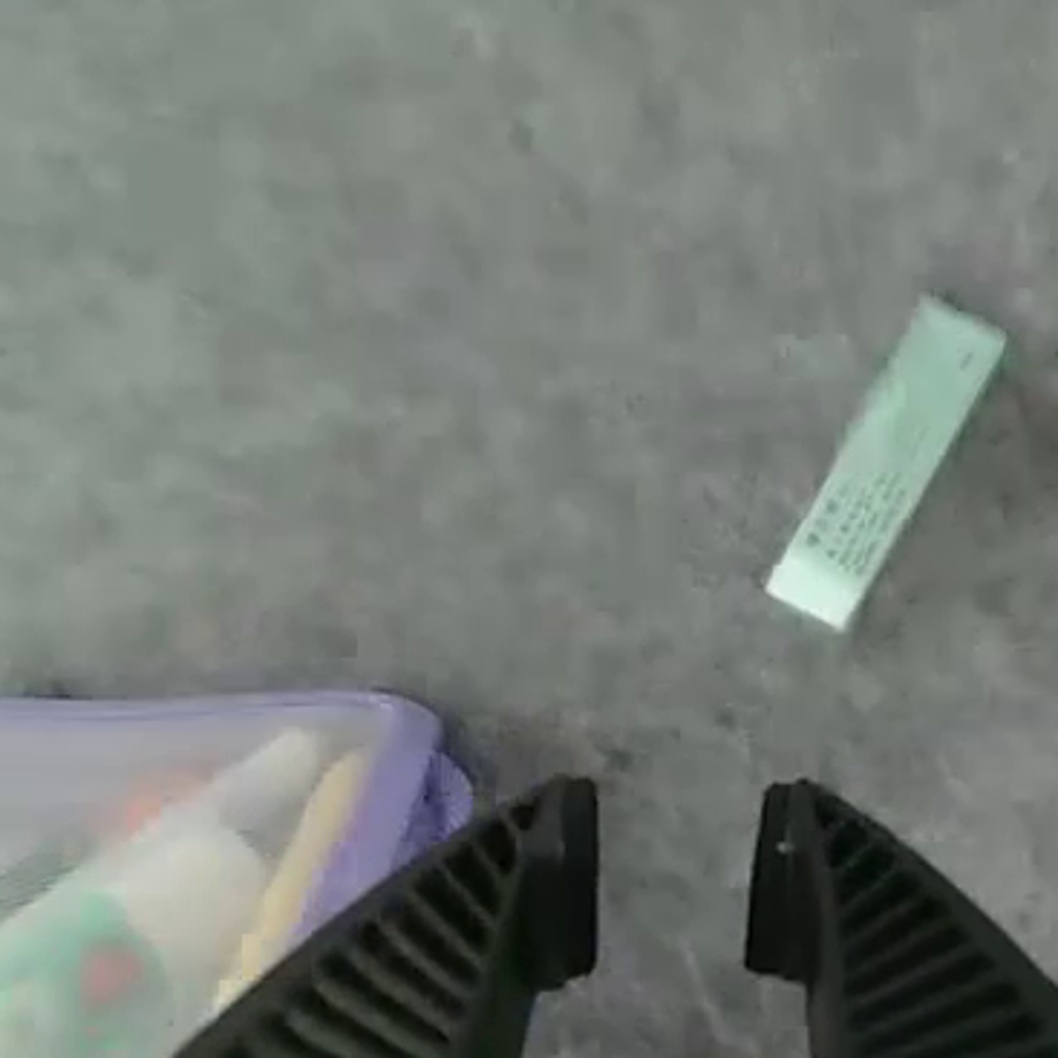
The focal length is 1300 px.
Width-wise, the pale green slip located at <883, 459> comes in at 1.9 centimeters.
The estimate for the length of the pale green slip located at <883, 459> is 6.9 centimeters.
